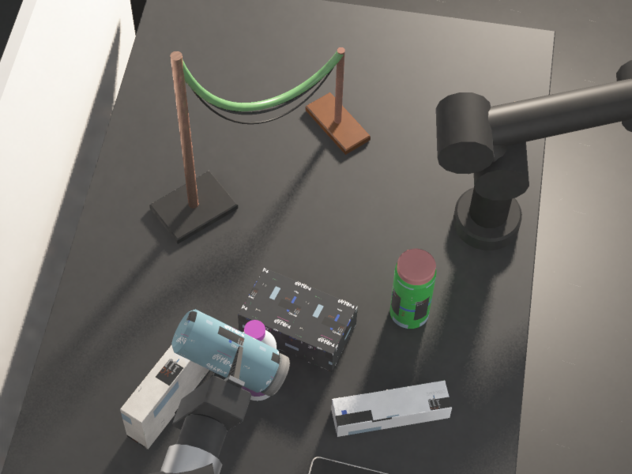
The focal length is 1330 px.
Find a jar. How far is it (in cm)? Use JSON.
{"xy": [222, 349], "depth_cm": 176.3}
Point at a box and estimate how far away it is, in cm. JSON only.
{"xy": [391, 408], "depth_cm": 198.4}
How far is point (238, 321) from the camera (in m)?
2.101
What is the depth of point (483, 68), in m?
2.379
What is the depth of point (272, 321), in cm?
203.4
